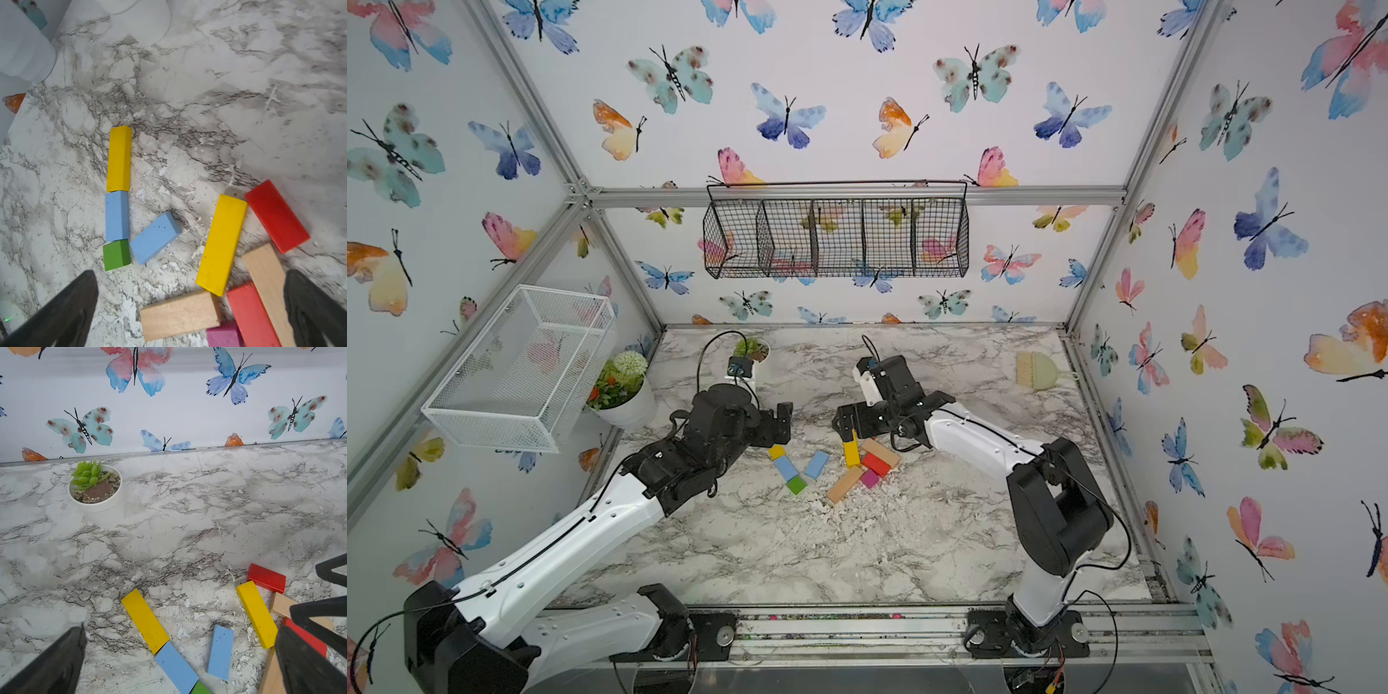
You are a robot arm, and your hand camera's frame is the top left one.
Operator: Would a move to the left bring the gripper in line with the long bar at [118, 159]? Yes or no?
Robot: Yes.
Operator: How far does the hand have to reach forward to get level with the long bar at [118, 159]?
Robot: 7.6 in.
